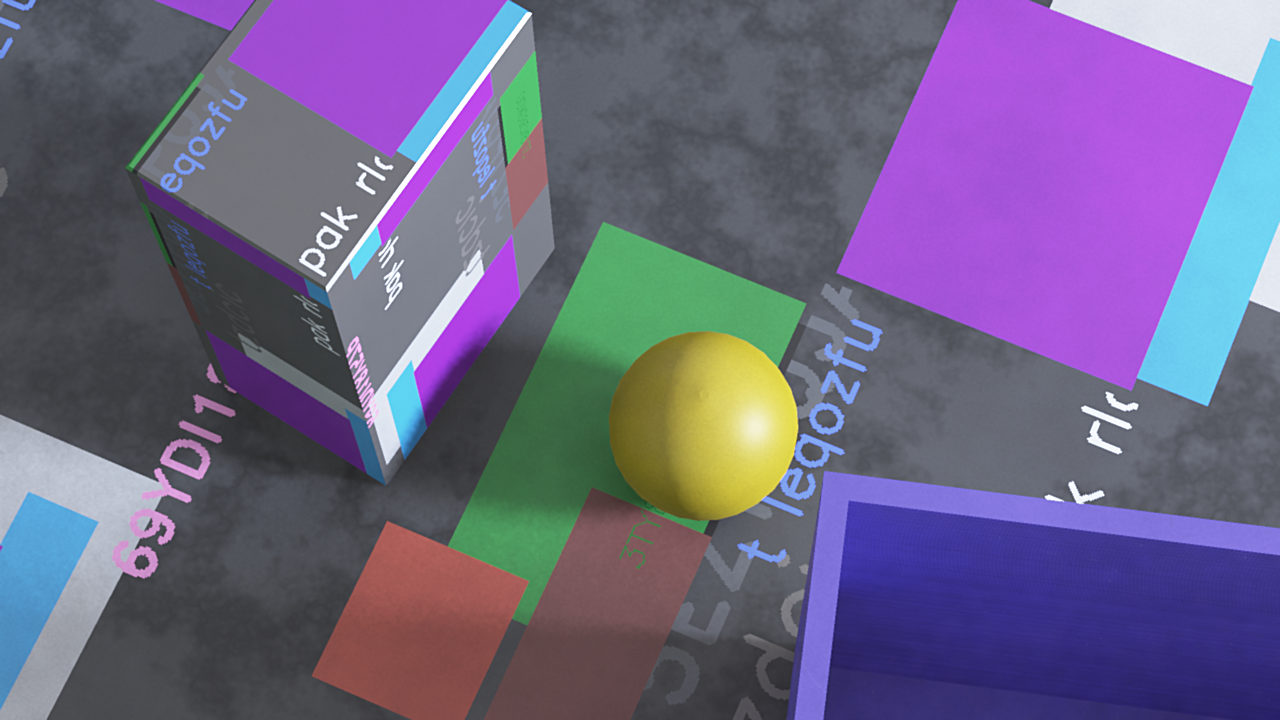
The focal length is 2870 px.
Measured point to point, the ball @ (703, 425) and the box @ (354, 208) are 14.4 cm apart.
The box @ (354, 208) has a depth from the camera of 73.9 cm.
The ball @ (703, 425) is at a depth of 83.3 cm.
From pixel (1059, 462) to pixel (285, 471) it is 23.9 cm.
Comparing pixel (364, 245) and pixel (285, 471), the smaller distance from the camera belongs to pixel (364, 245).
